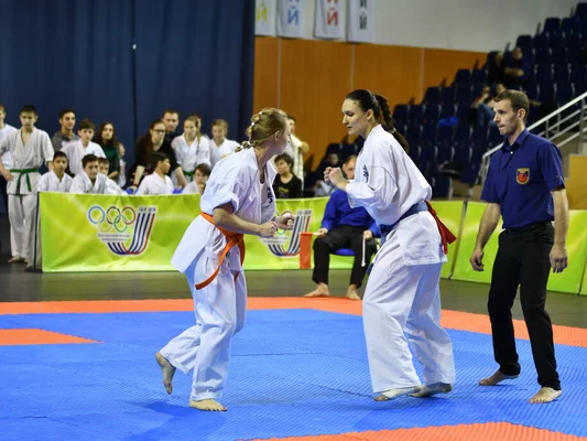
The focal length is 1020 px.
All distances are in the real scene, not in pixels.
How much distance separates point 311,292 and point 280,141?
5685 millimetres

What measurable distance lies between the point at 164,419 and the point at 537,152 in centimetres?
245

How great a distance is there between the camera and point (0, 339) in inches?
284

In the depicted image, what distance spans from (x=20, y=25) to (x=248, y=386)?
13.4m

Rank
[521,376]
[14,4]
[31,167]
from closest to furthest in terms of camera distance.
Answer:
1. [521,376]
2. [31,167]
3. [14,4]

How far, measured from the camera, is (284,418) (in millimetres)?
4875

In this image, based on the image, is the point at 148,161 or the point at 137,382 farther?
the point at 148,161

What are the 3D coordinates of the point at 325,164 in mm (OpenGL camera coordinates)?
(610, 1062, -19407)

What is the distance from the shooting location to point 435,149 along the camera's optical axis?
19.0 m

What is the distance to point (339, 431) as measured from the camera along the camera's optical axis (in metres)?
4.64

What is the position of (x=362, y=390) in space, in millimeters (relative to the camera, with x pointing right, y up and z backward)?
(388, -951, -5680)

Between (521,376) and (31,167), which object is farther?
(31,167)

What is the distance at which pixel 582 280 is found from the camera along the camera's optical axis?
11.2 metres

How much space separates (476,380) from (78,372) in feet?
7.72

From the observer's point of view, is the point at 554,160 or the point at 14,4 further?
the point at 14,4

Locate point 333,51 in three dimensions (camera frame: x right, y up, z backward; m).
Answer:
(0.85, 3.63, -21.81)

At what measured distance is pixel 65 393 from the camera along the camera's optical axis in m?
5.35

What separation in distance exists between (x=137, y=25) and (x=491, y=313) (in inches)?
550

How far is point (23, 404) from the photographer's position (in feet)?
16.6

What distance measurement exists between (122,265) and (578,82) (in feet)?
32.8

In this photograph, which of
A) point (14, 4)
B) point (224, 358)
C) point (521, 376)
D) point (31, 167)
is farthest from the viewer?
point (14, 4)

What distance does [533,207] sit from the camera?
553 centimetres

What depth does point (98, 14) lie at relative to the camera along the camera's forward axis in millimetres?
18248
